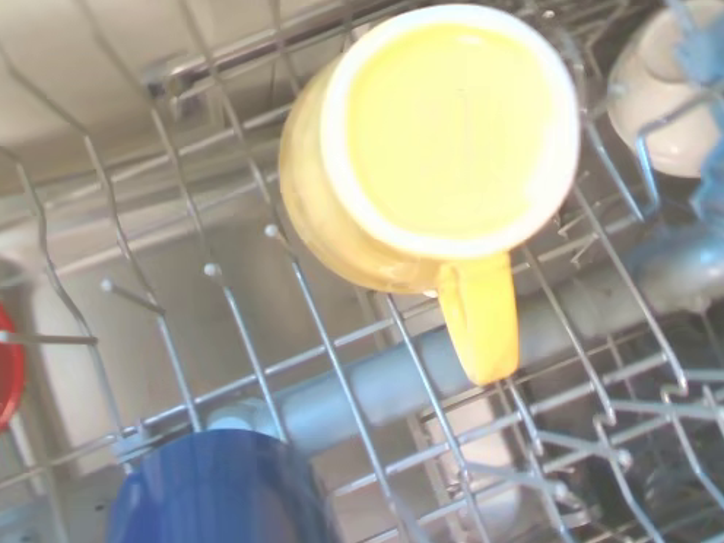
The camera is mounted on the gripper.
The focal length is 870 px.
From the camera's viewpoint, is the point at 247,168 closer in than the point at 460,108? Reply YES or NO. NO.
From the camera's viewpoint, is the point at 294,32 closer in than the point at 285,349? Reply YES or NO. YES.
Quick sanity check: the point at 159,529 more than 600 millimetres out from the camera? Reply YES or NO. NO.
